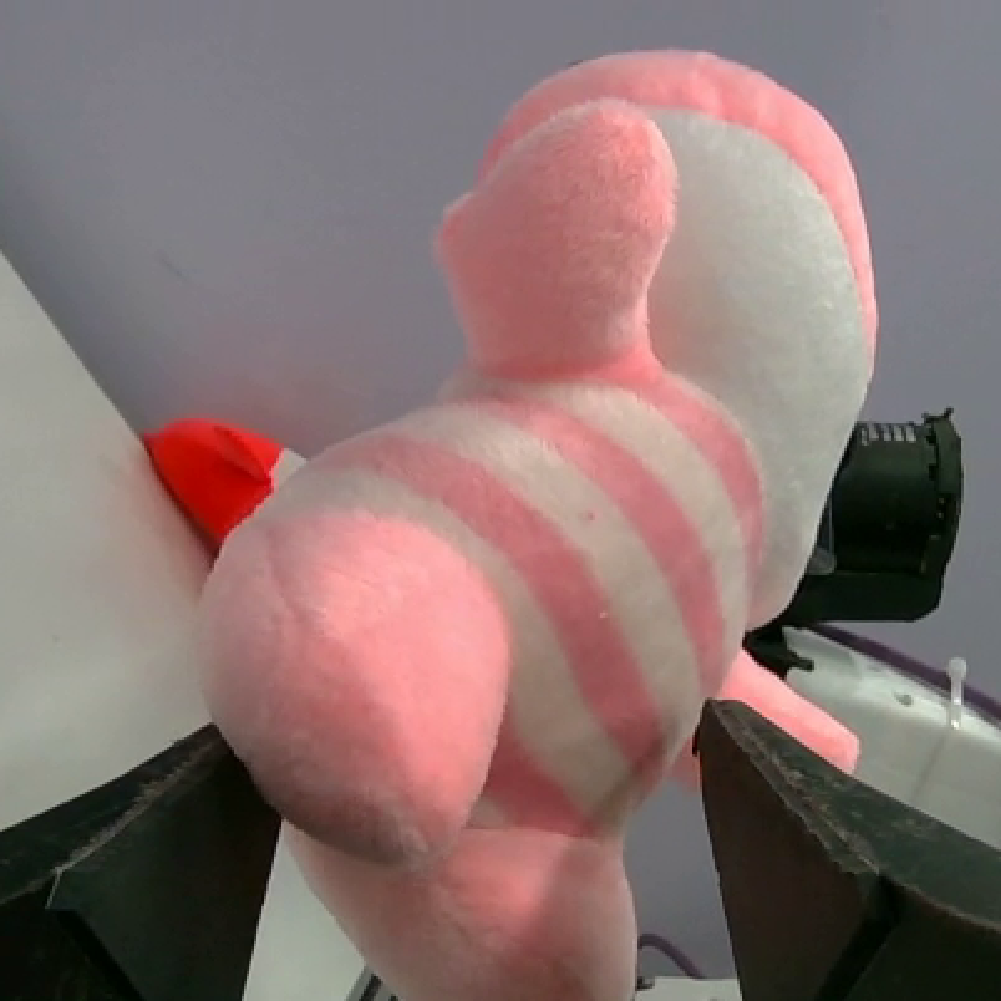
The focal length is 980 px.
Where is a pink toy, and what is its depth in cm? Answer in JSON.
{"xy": [476, 623], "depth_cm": 12.1}
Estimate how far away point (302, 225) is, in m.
0.67
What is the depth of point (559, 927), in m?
0.14
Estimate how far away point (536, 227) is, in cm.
12.6
